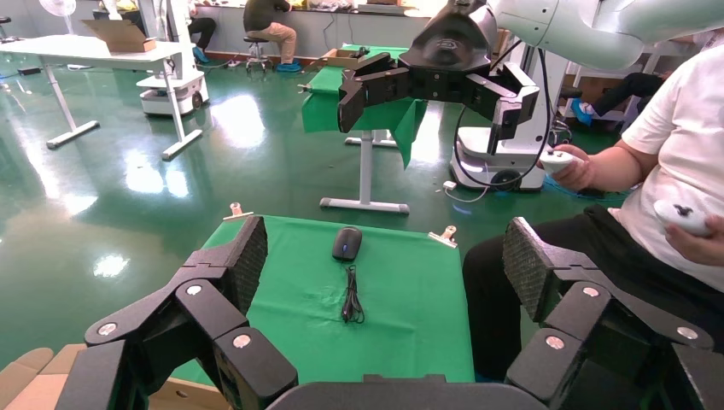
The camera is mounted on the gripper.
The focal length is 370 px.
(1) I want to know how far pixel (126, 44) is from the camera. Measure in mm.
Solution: 2369 millimetres.
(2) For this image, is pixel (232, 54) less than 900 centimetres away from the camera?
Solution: Yep.
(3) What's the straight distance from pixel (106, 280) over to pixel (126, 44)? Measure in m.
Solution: 1.625 metres.
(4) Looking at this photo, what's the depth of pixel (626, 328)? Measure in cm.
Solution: 9.7 centimetres.
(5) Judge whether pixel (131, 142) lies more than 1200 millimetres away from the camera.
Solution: Yep.
